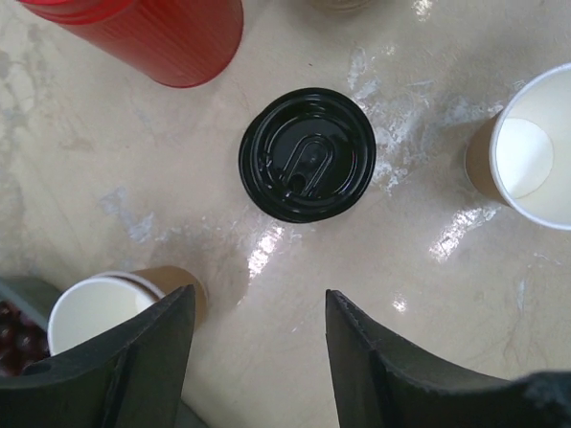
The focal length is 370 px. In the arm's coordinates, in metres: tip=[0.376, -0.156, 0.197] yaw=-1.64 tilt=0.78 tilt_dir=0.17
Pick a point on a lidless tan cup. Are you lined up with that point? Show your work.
Lidless tan cup: pixel (96, 311)
Where the gripper would land if it went straight down: (313, 243)
Offset right in the image ≈ -0.132 m
Offset up in the image ≈ -0.038 m
Image right, in the arm's axes = (cos(yaw), sin(yaw)) = (cos(-1.64), sin(-1.64)) = (-0.069, -0.998)
Image up, in the arm's axes = (-sin(yaw), cos(yaw)) = (0.998, -0.069)
Move = offset right × image right + offset up × image up = -0.132 × (-0.069, -0.998) + (-0.038) × (0.998, -0.069) = (-0.029, 0.134) m
Target = tip + move = (0.376, -0.156) + (-0.029, 0.134) = (0.347, -0.022) m
Length of the move = √((-0.029)² + 0.134²) = 0.137 m
Lined up (within 0.02 m)? 0.137 ≥ 0.02, so no
